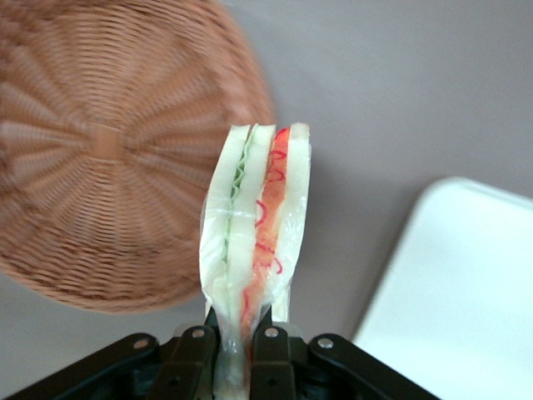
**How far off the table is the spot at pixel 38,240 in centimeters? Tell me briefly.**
It's 2.6 centimetres up.

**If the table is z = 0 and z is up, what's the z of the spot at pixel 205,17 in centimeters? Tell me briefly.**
Its height is 5.7 centimetres.

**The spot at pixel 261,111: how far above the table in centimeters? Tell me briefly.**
It's 5.9 centimetres up.

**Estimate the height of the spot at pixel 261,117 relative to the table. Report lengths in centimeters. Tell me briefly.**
It's 5.9 centimetres up.

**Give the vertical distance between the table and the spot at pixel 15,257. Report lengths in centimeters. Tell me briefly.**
It's 4.5 centimetres up.

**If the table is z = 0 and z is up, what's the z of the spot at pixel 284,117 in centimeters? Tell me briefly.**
It's 0.0 centimetres up.

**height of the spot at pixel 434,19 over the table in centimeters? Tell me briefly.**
Its height is 0.0 centimetres.

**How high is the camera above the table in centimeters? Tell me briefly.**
It's 29.3 centimetres up.

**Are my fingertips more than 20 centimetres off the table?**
no

